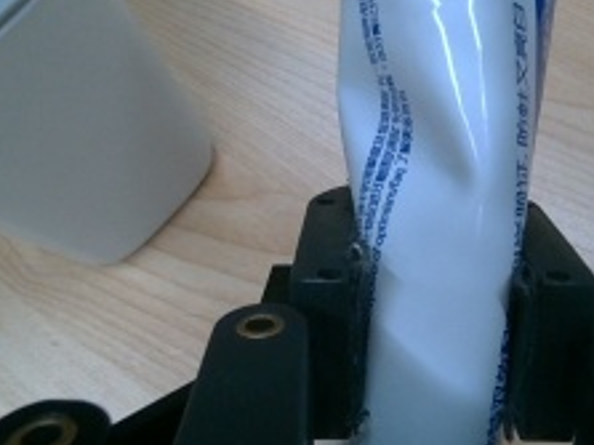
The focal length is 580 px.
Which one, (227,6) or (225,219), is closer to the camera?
(225,219)

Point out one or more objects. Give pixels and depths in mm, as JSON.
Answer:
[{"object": "tube", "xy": [448, 161], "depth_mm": 67}]

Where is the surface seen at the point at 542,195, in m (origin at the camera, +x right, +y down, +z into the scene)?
(0.090, -0.010, 0.202)

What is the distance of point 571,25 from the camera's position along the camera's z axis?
22.0 cm

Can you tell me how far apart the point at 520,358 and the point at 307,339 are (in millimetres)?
30

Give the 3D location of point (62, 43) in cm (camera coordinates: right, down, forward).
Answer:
(-5.3, -4.1, 14.0)

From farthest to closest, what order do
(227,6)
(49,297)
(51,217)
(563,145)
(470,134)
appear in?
(227,6) > (49,297) > (563,145) > (51,217) > (470,134)

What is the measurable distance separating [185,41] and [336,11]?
66 millimetres

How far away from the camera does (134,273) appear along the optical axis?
8.88 inches

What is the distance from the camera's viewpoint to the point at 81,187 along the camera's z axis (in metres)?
0.177

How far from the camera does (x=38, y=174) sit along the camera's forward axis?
0.161 metres

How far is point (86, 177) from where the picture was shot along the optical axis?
0.574 ft

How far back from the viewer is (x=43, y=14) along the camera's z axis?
0.432 ft

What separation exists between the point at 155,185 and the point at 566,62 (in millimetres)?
161

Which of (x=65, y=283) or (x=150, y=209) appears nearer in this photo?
(x=150, y=209)

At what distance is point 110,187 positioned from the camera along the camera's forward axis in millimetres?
186

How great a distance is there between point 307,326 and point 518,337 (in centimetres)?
2.9

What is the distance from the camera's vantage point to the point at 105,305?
0.735 ft
